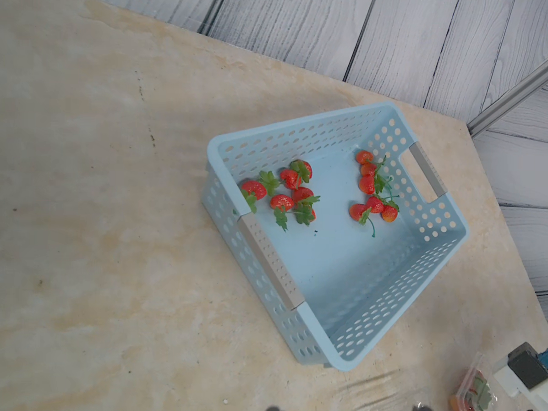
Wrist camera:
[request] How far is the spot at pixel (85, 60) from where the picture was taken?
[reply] ~35.1 centimeters.
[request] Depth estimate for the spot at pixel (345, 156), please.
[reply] ~45.7 centimeters.
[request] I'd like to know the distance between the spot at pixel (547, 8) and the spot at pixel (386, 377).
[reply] ~67.8 centimeters.
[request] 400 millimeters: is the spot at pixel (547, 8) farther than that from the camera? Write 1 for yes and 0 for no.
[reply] 1
